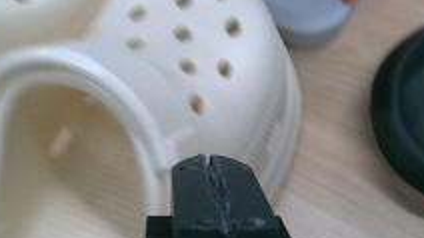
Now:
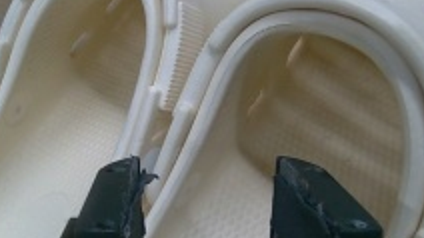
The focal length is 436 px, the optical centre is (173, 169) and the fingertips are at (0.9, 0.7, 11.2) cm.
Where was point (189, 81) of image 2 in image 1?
out of view
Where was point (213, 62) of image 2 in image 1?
out of view
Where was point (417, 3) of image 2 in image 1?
[167, 37]
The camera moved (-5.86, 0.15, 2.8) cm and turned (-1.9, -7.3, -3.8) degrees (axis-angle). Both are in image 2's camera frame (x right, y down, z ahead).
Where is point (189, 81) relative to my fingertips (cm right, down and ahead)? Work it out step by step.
Same point in image 1: out of view, so can't triangulate
Depth by eye ≈ 14.1 cm
Right of the camera = (x - centre x) * depth / focal length = (189 - 173) * 14.1 / 436 = 0.5 cm
Down from the camera = (y - centre y) * depth / focal length = (81 - 169) * 14.1 / 436 = -2.8 cm
From the fingertips = (right, down, depth) - fingertips = (0.5, -2.8, 14.1) - (0.9, 0.7, 11.2) = (-0.4, -3.5, 2.9) cm
Is that point where the fingertips would close? no
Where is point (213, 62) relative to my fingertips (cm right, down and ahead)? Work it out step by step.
Same point in image 1: out of view, so can't triangulate
Depth by eye ≈ 13.6 cm
Right of the camera = (x - centre x) * depth / focal length = (213 - 173) * 13.6 / 436 = 1.2 cm
Down from the camera = (y - centre y) * depth / focal length = (62 - 169) * 13.6 / 436 = -3.3 cm
From the fingertips = (right, down, depth) - fingertips = (1.2, -3.3, 13.6) - (0.9, 0.7, 11.2) = (0.3, -4.0, 2.4) cm
Is that point where the fingertips would close? no
